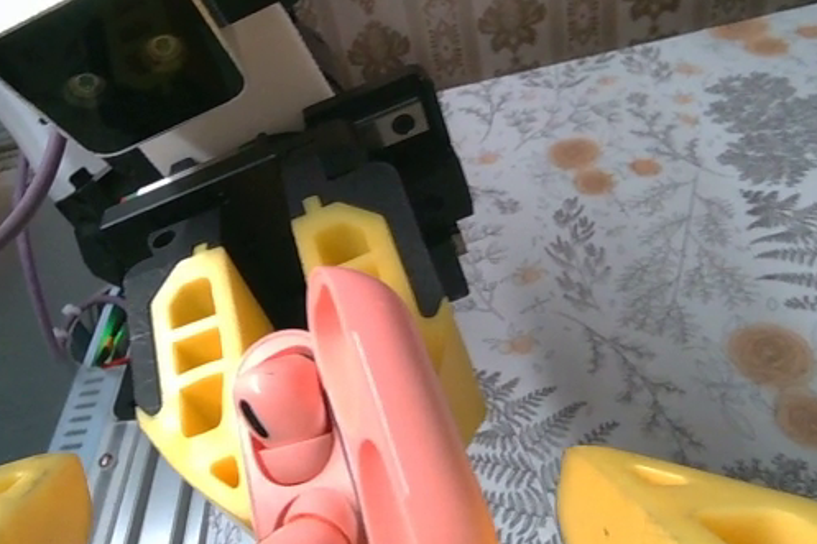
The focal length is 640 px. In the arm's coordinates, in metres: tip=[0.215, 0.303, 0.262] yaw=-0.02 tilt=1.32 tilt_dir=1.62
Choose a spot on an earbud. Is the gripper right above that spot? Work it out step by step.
Earbud: at (280, 396)
Spot straight below the gripper: (337, 509)
Offset right in the image ~ -0.007 m
Offset up in the image ~ 0.017 m
Image right, in the arm's axes = (cos(yaw), sin(yaw)) = (cos(-0.02), sin(-0.02)) = (1.000, -0.020)
Image up, in the arm's axes = (-sin(yaw), cos(yaw)) = (0.020, 1.000)
Move = offset right * image right + offset up * image up = -0.007 * (1.000, -0.020) + 0.017 * (0.020, 1.000) = (-0.007, 0.017) m
Target = tip + move = (0.215, 0.303) + (-0.007, 0.017) = (0.208, 0.320) m
Distance to move = sqrt((-0.007)**2 + 0.017**2) = 0.018 m
Lined up (within 0.02 m)? 0.018 < 0.02, so yes
